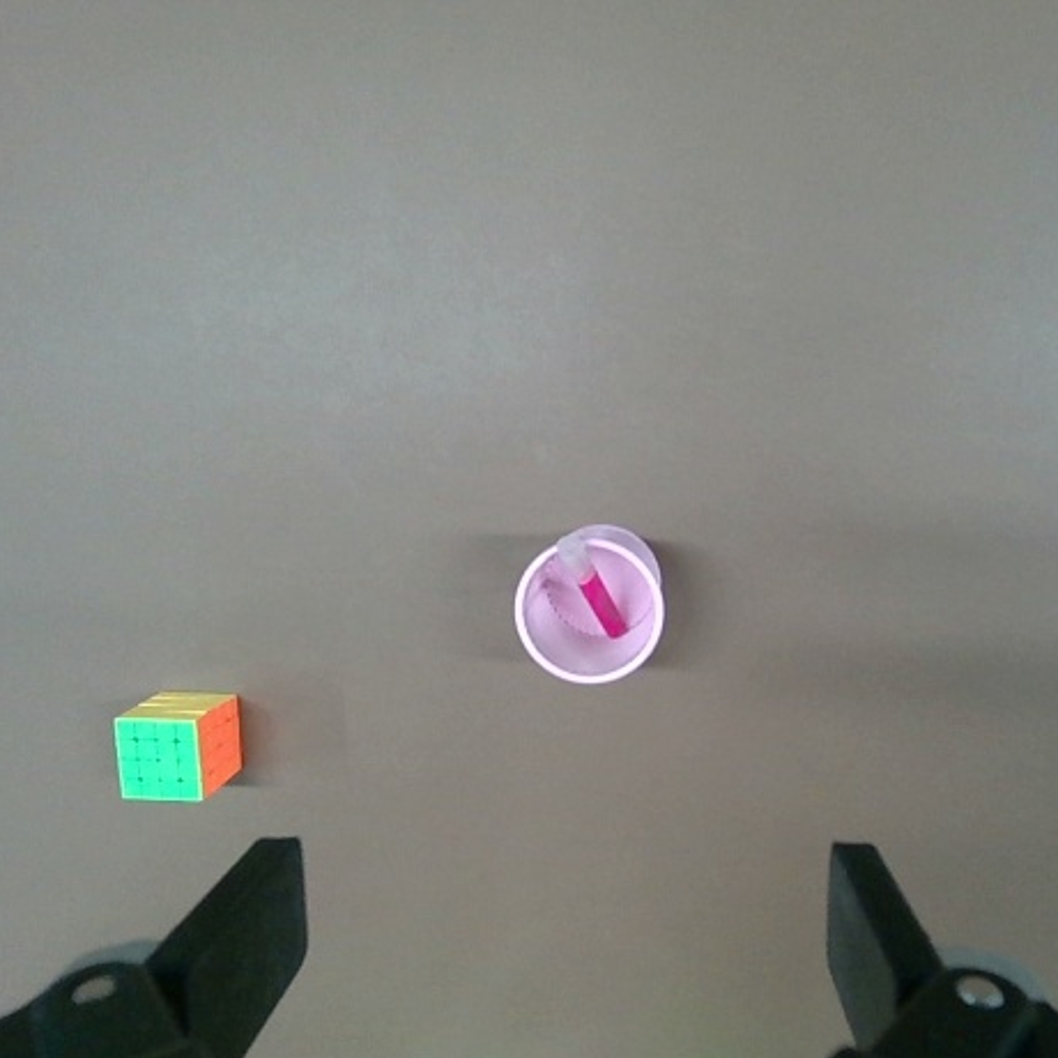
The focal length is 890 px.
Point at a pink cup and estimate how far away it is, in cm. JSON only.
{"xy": [562, 638], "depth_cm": 59.8}
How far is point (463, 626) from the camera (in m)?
0.64
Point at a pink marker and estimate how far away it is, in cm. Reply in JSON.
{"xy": [573, 553], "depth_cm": 52.8}
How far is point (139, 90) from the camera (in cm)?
59.6
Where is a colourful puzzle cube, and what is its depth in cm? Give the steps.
Position in the image: (180, 748)
Edge pixels: (178, 693), (178, 799)
Size in the image = 799 − 693 = 106 px
Real size ≈ 7.7 cm
Depth = focal length × real size / size in the image = 890 × 7.7 / 106 = 64.7 cm
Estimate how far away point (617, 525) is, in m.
0.63
